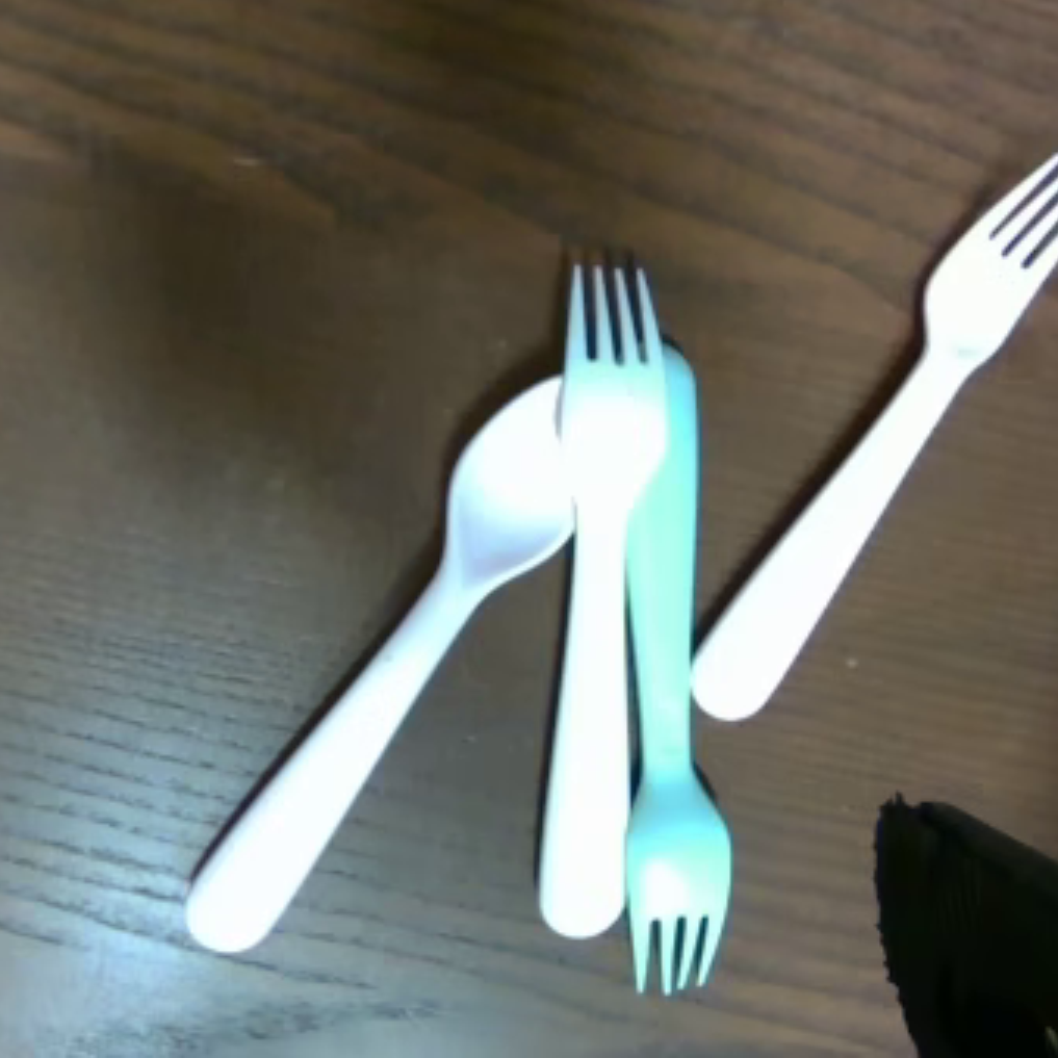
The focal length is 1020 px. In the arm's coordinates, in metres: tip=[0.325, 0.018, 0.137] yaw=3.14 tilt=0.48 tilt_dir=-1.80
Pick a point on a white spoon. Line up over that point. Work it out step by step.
White spoon: pixel (513, 491)
Where the gripper would land: (313, 645)
Gap right in the image ≈ 0.046 m
Gap up in the image ≈ 0.037 m
Image right, in the arm's axes = (cos(yaw), sin(yaw)) = (cos(3.14), sin(3.14)) = (-1.000, 0.002)
Image up, in the arm's axes = (-sin(yaw), cos(yaw)) = (-0.002, -1.000)
Move = gap right × image right + gap up × image up = 0.046 × (-1.000, 0.002) + 0.037 × (-0.002, -1.000) = (-0.046, -0.037) m
Goal = tip + move = (0.325, 0.018) + (-0.046, -0.037) = (0.279, -0.019) m
Distance to move = √((-0.046)² + (-0.037)²) = 0.059 m
Lined up before moving (within 0.02 m)? 0.059 ≥ 0.02, so no
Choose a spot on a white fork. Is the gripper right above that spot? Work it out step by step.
White fork: pixel (990, 276)
Where the gripper would land: (313, 645)
Gap right in the image ≈ 0.169 m
Gap up in the image ≈ 0.092 m
Image right, in the arm's axes = (cos(yaw), sin(yaw)) = (cos(3.14), sin(3.14)) = (-1.000, 0.002)
Image up, in the arm's axes = (-sin(yaw), cos(yaw)) = (-0.002, -1.000)
Move = gap right × image right + gap up × image up = 0.169 × (-1.000, 0.002) + 0.092 × (-0.002, -1.000) = (-0.169, -0.092) m
Goal = tip + move = (0.325, 0.018) + (-0.169, -0.092) = (0.156, -0.074) m
Distance to move = √((-0.169)² + (-0.092)²) = 0.192 m
Lined up (within 0.02 m)? 0.192 ≥ 0.02, so no
